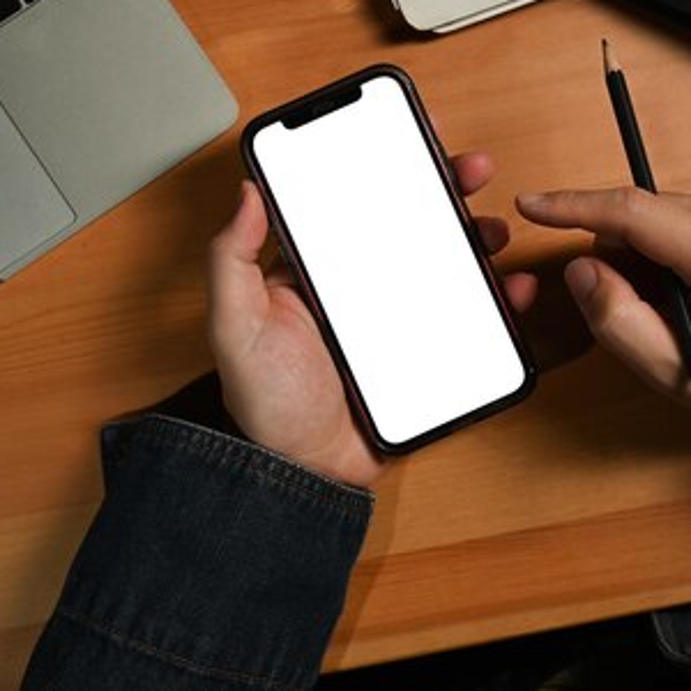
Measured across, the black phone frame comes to 7.4 cm.
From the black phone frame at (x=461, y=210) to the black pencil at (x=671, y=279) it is 8.6 cm.
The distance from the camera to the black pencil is 76.9 cm.
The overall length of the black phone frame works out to 14.6 cm.
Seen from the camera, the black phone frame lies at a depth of 78.7 cm.
